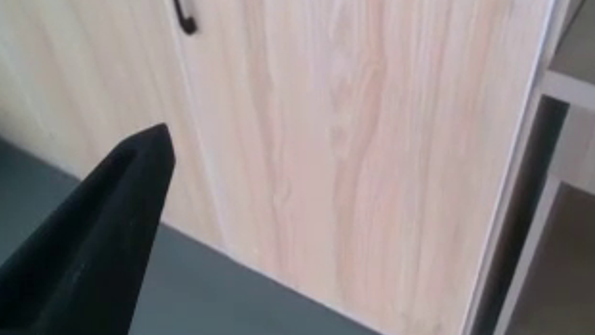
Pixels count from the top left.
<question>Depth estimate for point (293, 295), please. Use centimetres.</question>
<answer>111.7 cm</answer>
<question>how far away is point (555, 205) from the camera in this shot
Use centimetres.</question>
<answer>65.8 cm</answer>
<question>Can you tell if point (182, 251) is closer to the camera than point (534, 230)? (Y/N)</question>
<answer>N</answer>
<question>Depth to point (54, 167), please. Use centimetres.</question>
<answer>132.7 cm</answer>
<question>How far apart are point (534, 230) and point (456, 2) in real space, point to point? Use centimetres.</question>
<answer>30.1 cm</answer>
